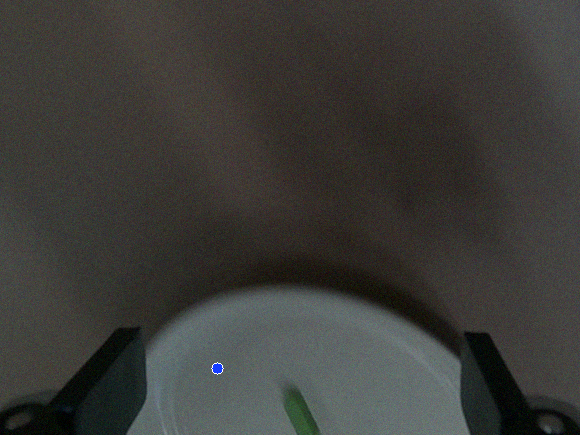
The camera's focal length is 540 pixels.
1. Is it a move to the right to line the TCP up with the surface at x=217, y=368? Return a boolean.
false
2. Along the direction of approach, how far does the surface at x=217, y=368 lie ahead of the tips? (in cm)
Approx. 10.7 cm.
